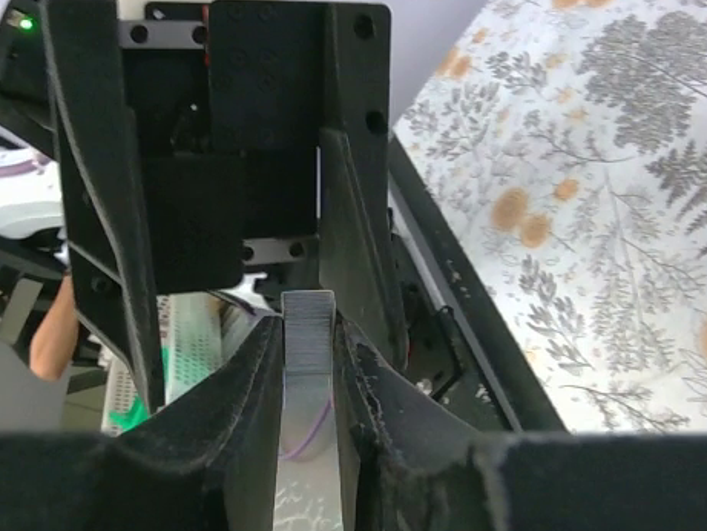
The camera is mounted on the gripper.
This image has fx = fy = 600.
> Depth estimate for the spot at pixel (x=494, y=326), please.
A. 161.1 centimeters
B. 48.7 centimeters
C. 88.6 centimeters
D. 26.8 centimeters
B. 48.7 centimeters
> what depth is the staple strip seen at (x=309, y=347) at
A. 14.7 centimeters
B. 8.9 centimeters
A. 14.7 centimeters
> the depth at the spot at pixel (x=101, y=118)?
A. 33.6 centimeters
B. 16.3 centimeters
B. 16.3 centimeters
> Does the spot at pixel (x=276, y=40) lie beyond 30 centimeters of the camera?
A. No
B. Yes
A. No
